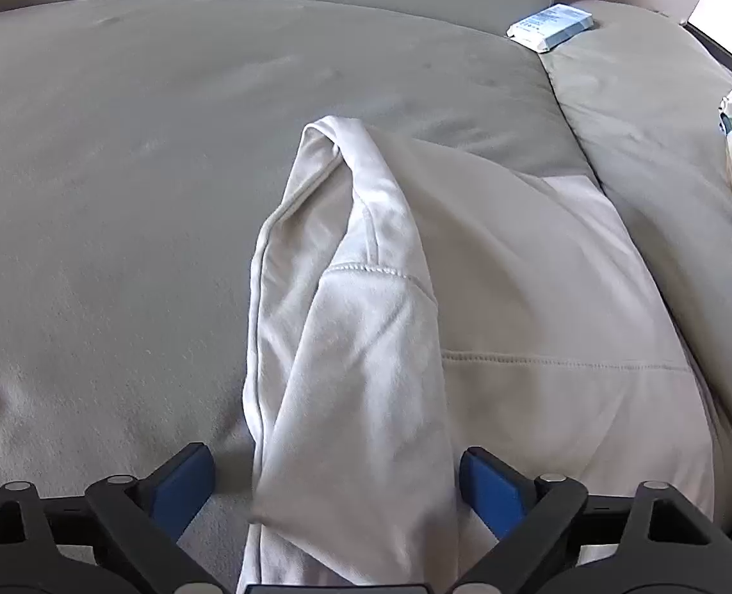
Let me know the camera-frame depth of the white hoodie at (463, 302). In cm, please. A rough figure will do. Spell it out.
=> Twenty centimetres.
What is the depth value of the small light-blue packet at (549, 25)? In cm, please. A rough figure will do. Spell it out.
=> Fifty-one centimetres.
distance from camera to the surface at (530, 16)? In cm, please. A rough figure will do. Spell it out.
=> Fifty-four centimetres.
